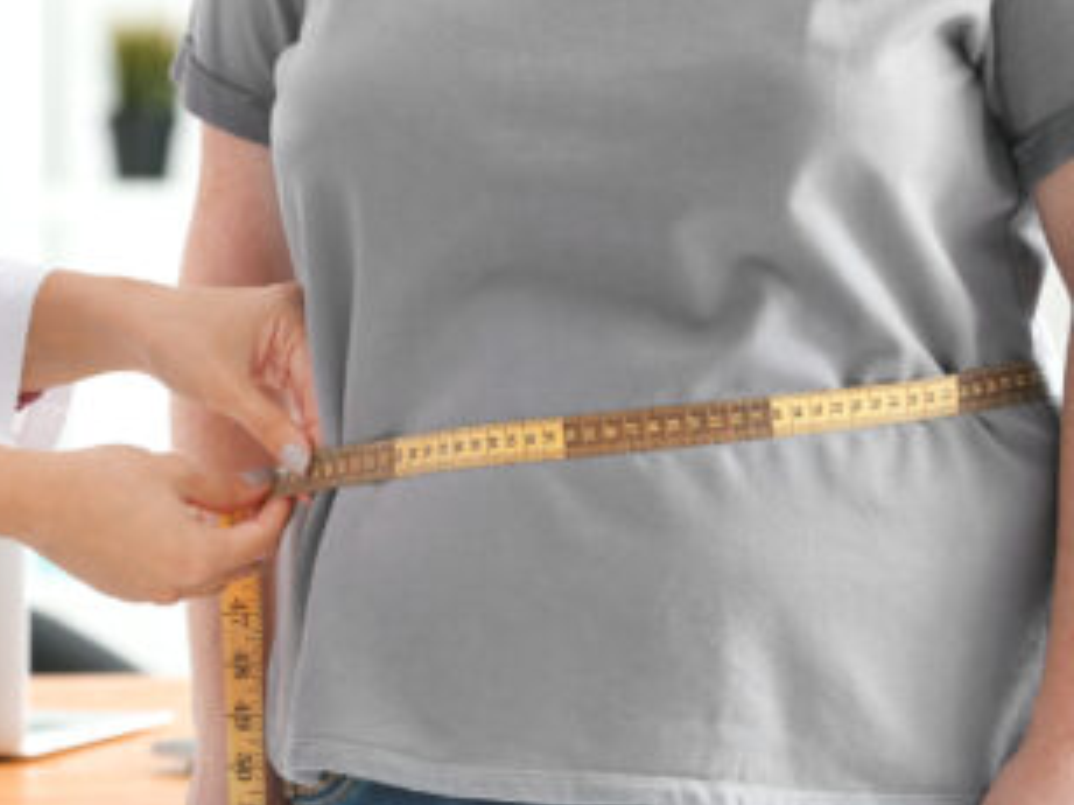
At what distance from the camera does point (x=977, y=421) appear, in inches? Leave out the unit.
49.7
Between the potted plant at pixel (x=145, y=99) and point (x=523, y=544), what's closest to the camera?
point (x=523, y=544)
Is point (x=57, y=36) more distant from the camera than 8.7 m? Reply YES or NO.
NO
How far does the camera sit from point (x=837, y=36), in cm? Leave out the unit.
124.0
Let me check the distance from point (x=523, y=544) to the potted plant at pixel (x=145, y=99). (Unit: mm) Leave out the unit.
2516
